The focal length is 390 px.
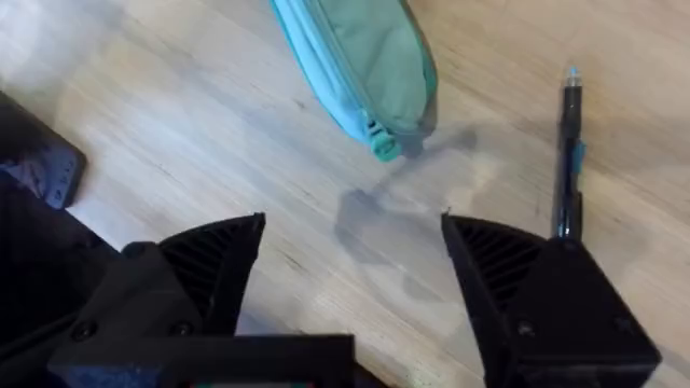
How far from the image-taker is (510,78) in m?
0.284

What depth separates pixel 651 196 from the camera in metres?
0.270

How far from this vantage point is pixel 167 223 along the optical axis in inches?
15.45

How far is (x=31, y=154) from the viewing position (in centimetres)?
41.5

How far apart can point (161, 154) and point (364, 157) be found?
0.666ft

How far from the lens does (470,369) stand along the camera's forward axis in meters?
0.327

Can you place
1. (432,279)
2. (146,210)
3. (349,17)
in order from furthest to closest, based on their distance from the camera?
(146,210), (432,279), (349,17)

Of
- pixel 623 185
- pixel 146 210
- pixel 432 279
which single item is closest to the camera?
pixel 623 185

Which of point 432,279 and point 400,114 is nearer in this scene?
point 400,114

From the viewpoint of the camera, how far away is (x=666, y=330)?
280mm

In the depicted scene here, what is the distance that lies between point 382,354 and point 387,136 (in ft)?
0.690

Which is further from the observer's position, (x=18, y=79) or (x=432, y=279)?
(x=18, y=79)

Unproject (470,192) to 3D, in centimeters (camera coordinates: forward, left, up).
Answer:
(30.4, -9.3, -0.3)

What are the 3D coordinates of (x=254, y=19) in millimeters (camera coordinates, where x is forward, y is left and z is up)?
(333, 80, 142)

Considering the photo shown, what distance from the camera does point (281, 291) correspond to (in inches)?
14.46

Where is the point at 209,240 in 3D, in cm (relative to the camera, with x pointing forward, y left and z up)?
(15.6, 5.6, -2.1)

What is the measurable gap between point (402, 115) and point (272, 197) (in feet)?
0.506

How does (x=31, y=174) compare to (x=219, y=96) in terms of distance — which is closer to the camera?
(x=219, y=96)

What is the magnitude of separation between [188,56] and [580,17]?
31.5cm

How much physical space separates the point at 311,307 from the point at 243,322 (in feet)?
0.254

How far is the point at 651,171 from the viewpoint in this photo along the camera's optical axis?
0.268m

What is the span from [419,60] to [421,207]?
115mm

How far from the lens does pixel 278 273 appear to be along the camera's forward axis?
1.198 feet
